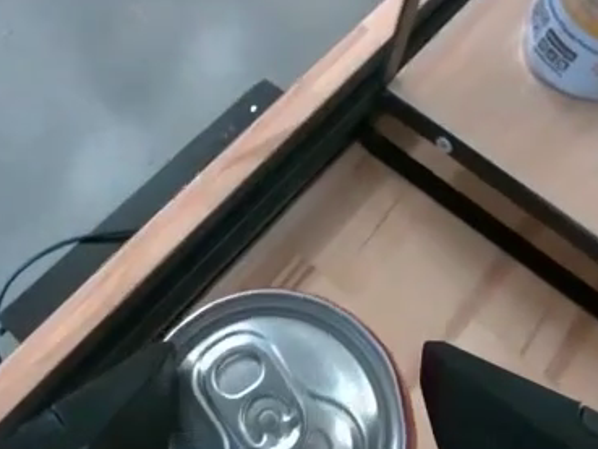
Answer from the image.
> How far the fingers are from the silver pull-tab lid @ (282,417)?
0.012 m
